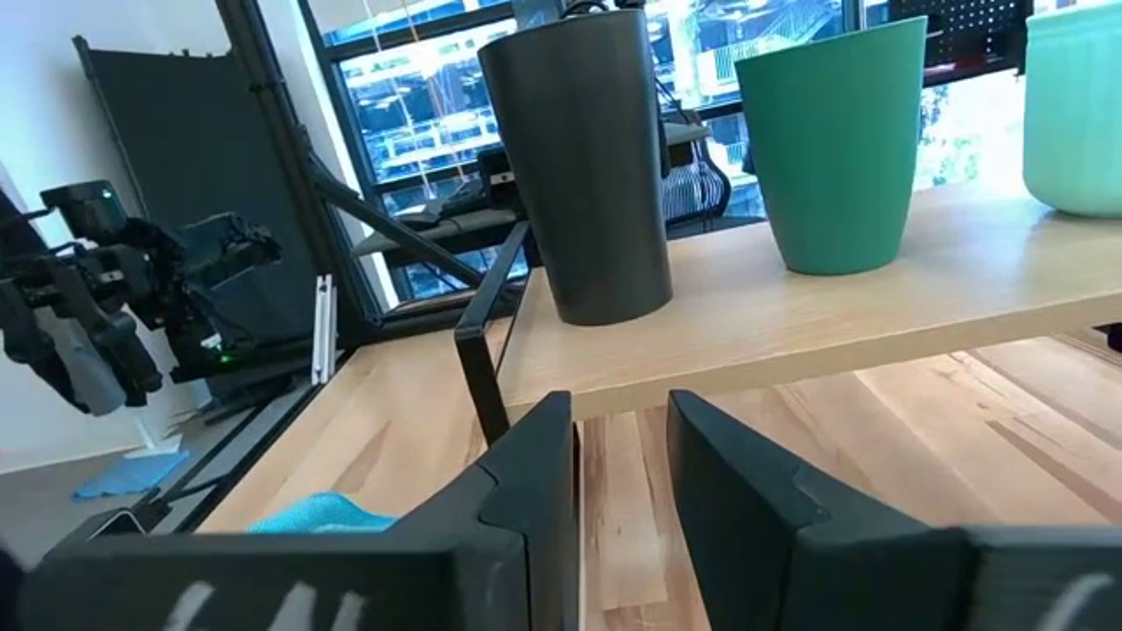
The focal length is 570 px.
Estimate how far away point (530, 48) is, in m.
0.221
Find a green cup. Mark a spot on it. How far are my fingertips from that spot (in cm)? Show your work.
Where the fingertips would meet: pixel (628, 414), depth ≈ 10.9 cm
Green cup: pixel (831, 88), depth ≈ 22.7 cm
Forward = object depth − fingertip depth = 22.7 − 10.9 = 11.8 cm
Right of the fingertips ≈ 9.3 cm
Down from the fingertips ≈ -11.0 cm
Straight-line distance = √(forward² + right² + down²) = √(11.8² + 9.3² + (-11.0)²) = 18.6 cm
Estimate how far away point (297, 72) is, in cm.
339.9
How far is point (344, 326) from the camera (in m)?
0.789
